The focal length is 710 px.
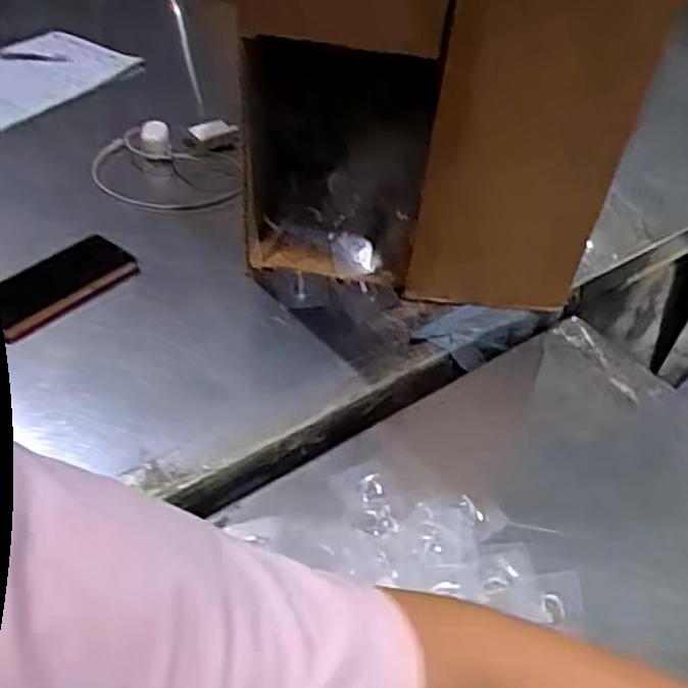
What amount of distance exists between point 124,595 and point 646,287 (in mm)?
1026

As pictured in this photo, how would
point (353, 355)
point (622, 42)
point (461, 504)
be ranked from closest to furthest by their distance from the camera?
point (461, 504), point (353, 355), point (622, 42)

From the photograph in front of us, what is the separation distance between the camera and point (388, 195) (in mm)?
776

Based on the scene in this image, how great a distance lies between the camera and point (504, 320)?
2.568 feet

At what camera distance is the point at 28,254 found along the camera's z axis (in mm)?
787

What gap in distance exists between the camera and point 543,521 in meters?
0.634

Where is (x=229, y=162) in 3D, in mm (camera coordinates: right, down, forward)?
(-154, -242, 948)

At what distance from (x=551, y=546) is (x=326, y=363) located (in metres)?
0.271

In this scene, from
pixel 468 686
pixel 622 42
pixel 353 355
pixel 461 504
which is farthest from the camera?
pixel 622 42

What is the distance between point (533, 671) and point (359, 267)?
0.577m

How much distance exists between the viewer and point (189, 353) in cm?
73.1

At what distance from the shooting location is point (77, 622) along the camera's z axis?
0.631ft

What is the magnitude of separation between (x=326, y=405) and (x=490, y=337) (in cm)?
21.4

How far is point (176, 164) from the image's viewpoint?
37.36 inches

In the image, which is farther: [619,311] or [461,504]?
[619,311]

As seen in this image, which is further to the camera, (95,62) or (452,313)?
(95,62)

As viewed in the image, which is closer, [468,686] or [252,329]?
[468,686]

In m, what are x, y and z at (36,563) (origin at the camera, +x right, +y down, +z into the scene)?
(-0.081, 0.058, 0.186)

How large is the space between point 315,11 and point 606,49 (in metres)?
0.393

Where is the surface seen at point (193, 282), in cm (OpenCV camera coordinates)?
(-16.7, -6.9, 78.8)

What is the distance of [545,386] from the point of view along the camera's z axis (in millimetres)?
773

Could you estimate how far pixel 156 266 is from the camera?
0.799m

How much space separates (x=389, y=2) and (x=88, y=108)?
72.5 centimetres
